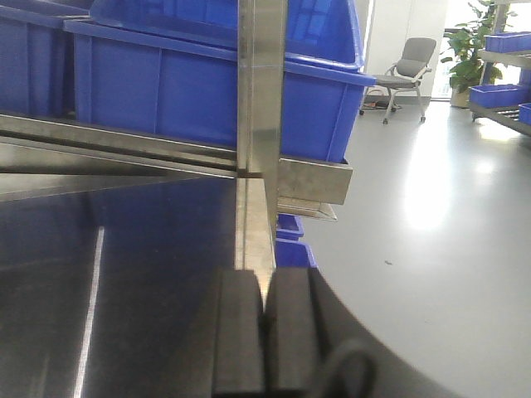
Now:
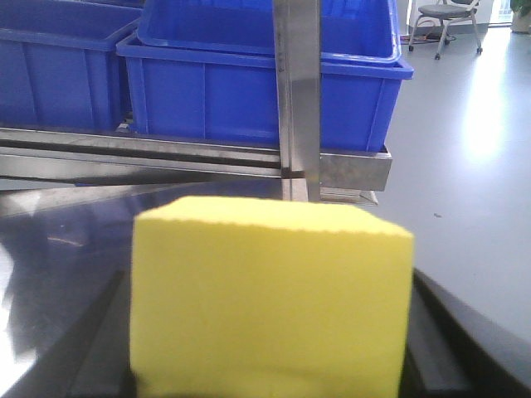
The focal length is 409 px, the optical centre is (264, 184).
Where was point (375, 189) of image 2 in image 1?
[334, 202]
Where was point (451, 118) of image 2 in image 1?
[399, 174]
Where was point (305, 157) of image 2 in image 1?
[264, 156]
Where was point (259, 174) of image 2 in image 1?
[212, 173]
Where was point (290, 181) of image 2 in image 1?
[247, 180]
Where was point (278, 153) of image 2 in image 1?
[234, 155]
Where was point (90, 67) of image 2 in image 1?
[31, 44]
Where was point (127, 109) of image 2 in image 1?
[69, 100]
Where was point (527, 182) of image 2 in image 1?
[470, 235]
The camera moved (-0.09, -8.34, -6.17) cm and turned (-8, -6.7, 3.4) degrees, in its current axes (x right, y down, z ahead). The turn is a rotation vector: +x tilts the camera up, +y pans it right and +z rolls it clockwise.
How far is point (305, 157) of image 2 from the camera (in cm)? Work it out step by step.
In image 1: (264, 156)
Lens distortion: small
With the camera's turn undone = (264, 156) rotated by (8, 6.7, -3.4) degrees = (309, 96)
Parallax in y = 96 − 157 = -61 px
Pixels from centre = 96 − 184 = -88 px
Depth = (focal length × move down − pixels from centre × move ahead) ÷ parallax = (409 × (-8.34) − (-88) × (-6.17)) ÷ (-61) = (-3411.06 − 542.96) ÷ (-61) = -3954.02 ÷ (-61) = 64.8 cm
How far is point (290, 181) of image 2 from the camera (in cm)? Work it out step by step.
In image 1: (247, 180)
Lens distortion: small
With the camera's turn undone = (247, 180) rotated by (8, 6.7, -3.4) degrees = (293, 122)
Parallax in y = 122 − 181 = -59 px
Pixels from centre = 122 − 184 = -62 px
Depth = (focal length × move down − pixels from centre × move ahead) ÷ parallax = (409 × (-8.34) − (-62) × (-6.17)) ÷ (-59) = (-3411.06 − 382.54) ÷ (-59) = -3793.6 ÷ (-59) = 64.3 cm
